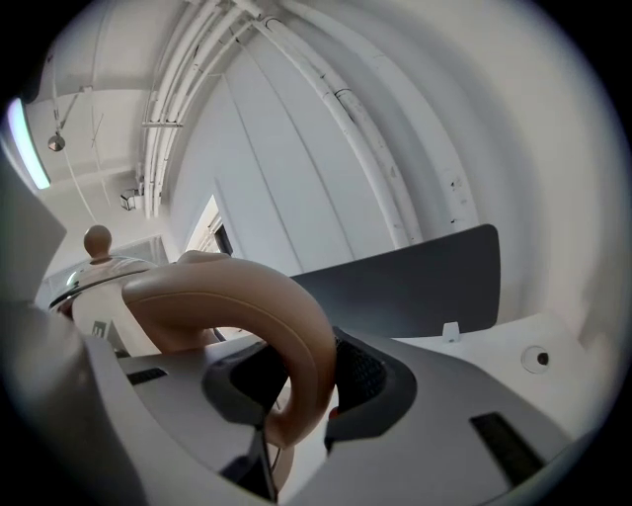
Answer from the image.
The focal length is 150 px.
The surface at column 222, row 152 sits 86.9 centimeters from the camera.
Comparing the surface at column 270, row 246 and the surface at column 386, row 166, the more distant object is the surface at column 270, row 246.
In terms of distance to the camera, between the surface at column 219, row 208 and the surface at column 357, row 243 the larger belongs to the surface at column 219, row 208.
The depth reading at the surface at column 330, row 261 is 69.2 centimeters.
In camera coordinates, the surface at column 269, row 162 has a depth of 69.7 centimeters.
